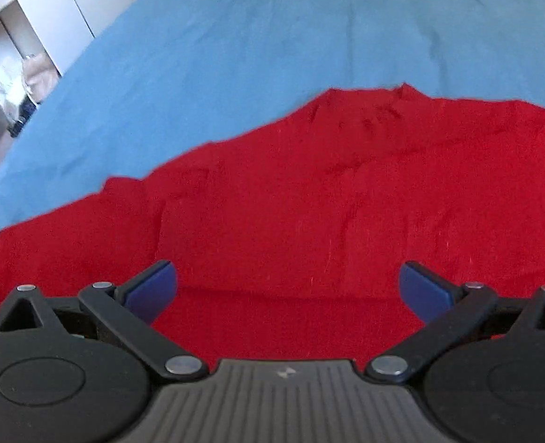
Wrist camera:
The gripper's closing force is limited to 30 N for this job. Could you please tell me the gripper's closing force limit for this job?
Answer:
30 N
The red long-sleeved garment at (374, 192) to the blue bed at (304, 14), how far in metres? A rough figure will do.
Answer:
0.42 m
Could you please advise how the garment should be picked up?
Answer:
Pinch a small fold of the fabric gently and lift it slowly so that it doesn't snag or stretch.
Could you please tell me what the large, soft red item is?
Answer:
It appears to be a red garment, probably a long-sleeved top.
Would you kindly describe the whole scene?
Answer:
A red garment is spread out on a blue cloth surface, with some wrinkles and folds in its fabric. Two black gripper fingers with bluish-purple pads reach in from the bottom of the view. A pale area and some partly visible items can be seen at the upper left.
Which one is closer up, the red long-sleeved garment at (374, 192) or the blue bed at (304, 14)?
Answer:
the red long-sleeved garment
